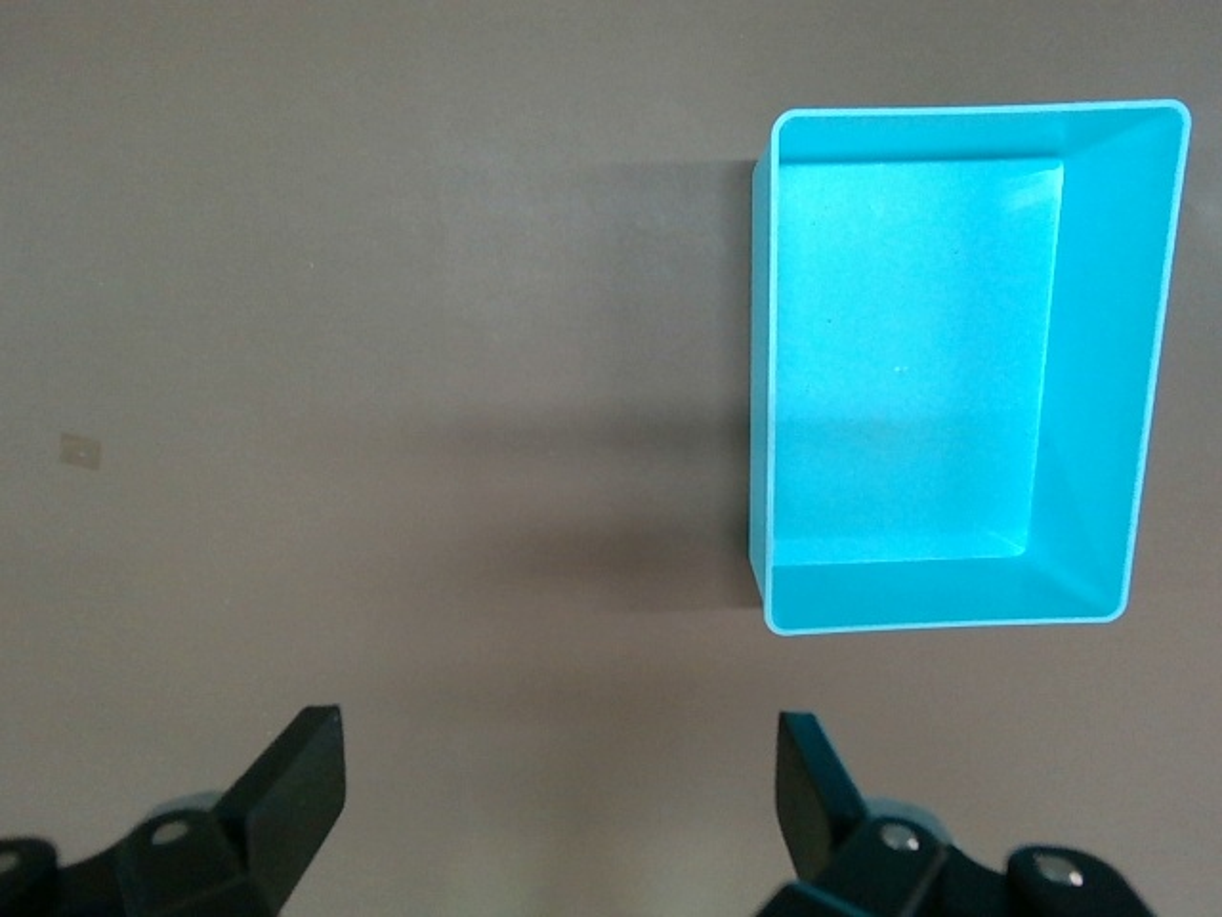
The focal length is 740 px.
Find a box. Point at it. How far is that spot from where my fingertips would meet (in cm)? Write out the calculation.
Where the fingertips would meet: at (567, 730), depth: about 16.4 cm
Box: at (1096, 383), depth: about 49.1 cm
Forward = object depth - fingertip depth = 49.1 - 16.4 = 32.7 cm
Right of the fingertips: about 33.3 cm
Down from the fingertips: about -11.2 cm
Total distance = sqrt(forward^2 + right^2 + down^2) = sqrt(32.7^2 + 33.3^2 + (-11.2)^2) = 48.0 cm
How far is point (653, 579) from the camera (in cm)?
57.7
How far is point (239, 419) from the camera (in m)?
0.544
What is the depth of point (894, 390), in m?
0.547
